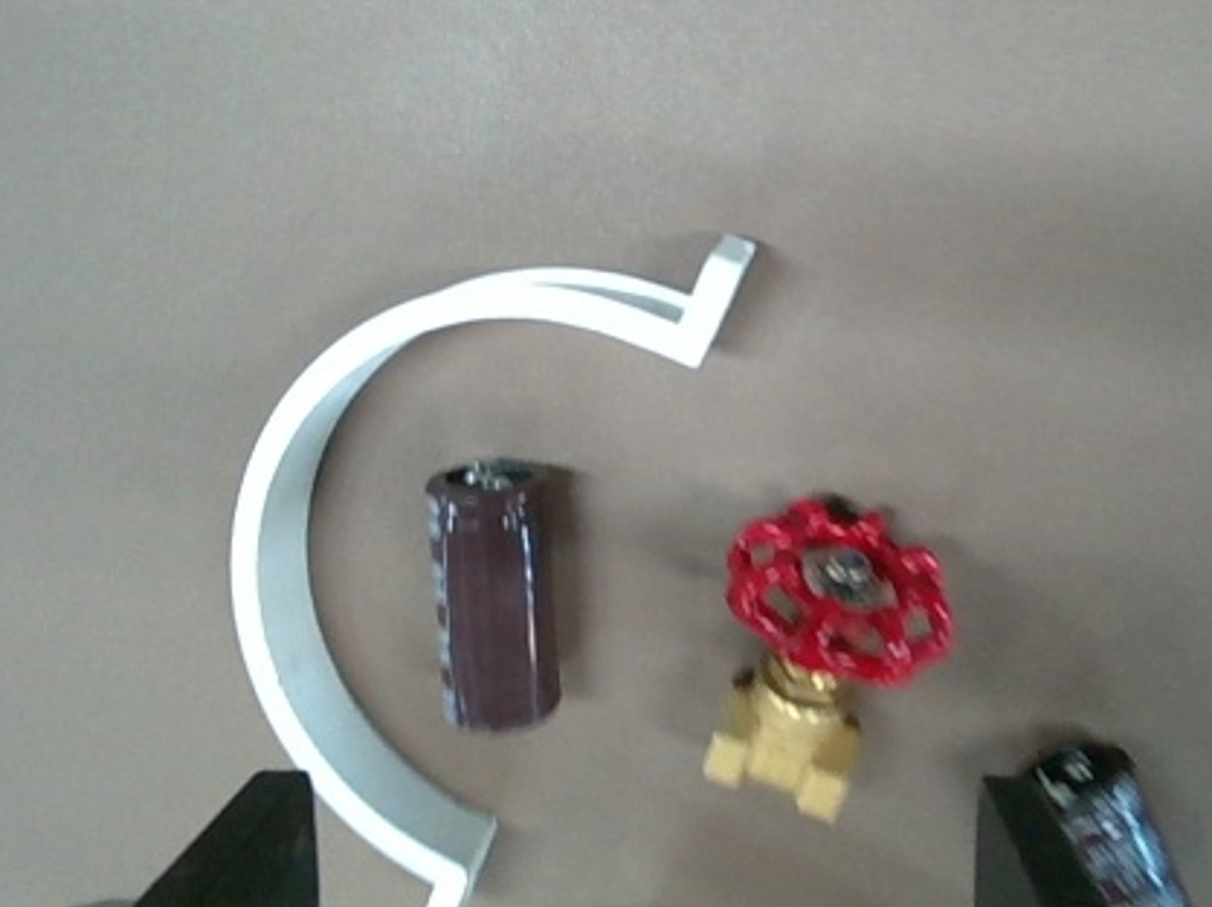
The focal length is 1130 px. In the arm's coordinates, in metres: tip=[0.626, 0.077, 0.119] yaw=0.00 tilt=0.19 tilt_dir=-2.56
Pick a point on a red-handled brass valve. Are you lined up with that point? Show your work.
Red-handled brass valve: at (839, 595)
Going straight down, the gripper lands at: (726, 631)
Offset right in the image ≈ 0.024 m
Offset up in the image ≈ 0.007 m
Image right, in the arm's axes = (cos(yaw), sin(yaw)) = (cos(0.00), sin(0.00)) = (1.000, 0.000)
Image up, in the arm's axes = (-sin(yaw), cos(yaw)) = (0.000, 1.000)
Move = offset right · image right + offset up · image up = 0.024 · (1.000, 0.000) + 0.007 · (0.000, 1.000) = (0.024, 0.007) m
New position = tip + move = (0.626, 0.077) + (0.024, 0.007) = (0.650, 0.084) m
Length of the move = √(0.024² + 0.007²) = 0.025 m
Lined up (within 0.02 m)? 0.025 ≥ 0.02, so no
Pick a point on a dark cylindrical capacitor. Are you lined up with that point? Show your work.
Dark cylindrical capacitor: at (491, 595)
Going straight down, the gripper lands at: (726, 631)
Offset right in the image ≈ -0.058 m
Offset up in the image ≈ 0.000 m
Image right, in the arm's axes = (cos(yaw), sin(yaw)) = (cos(0.00), sin(0.00)) = (1.000, 0.000)
Image up, in the arm's axes = (-sin(yaw), cos(yaw)) = (0.000, 1.000)
Move = offset right · image right + offset up · image up = -0.058 · (1.000, 0.000) + 0.000 · (0.000, 1.000) = (-0.058, 0.000) m
New position = tip + move = (0.626, 0.077) + (-0.058, 0.000) = (0.568, 0.077) m
Length of the move = √((-0.058)² + 0.000²) = 0.058 m
Lined up (within 0.02 m)? 0.058 ≥ 0.02, so no
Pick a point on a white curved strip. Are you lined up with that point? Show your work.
White curved strip: at (276, 572)
Going straight down, the gripper lands at: (726, 631)
Offset right in the image ≈ -0.122 m
Offset up in the image ≈ -0.001 m
Image right, in the arm's axes = (cos(yaw), sin(yaw)) = (cos(0.00), sin(0.00)) = (1.000, 0.000)
Image up, in the arm's axes = (-sin(yaw), cos(yaw)) = (0.000, 1.000)
Move = offset right · image right + offset up · image up = -0.122 · (1.000, 0.000) + (-0.001) · (0.000, 1.000) = (-0.122, -0.001) m
New position = tip + move = (0.626, 0.077) + (-0.122, -0.001) = (0.504, 0.076) m
Length of the move = √((-0.122)² + (-0.001)²) = 0.122 m
Lined up (within 0.02 m)? 0.122 ≥ 0.02, so no
